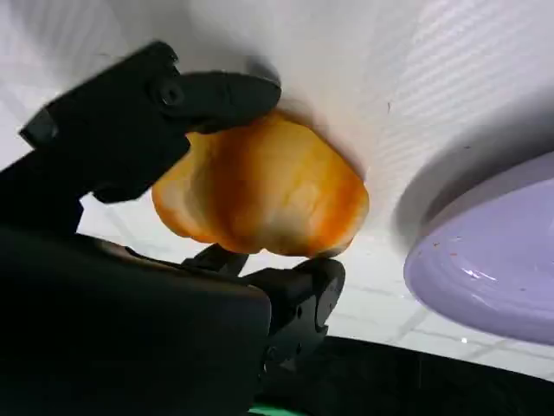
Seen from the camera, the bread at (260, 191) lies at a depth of 4.6 inches.
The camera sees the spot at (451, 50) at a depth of 4.1 inches.
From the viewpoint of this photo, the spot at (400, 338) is 15.2 inches away.
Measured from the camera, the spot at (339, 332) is 16.6 inches away.
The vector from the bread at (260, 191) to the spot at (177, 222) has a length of 1.7 inches.
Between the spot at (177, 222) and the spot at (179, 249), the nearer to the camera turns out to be the spot at (177, 222).
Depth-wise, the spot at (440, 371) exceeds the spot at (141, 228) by 16.6 inches.
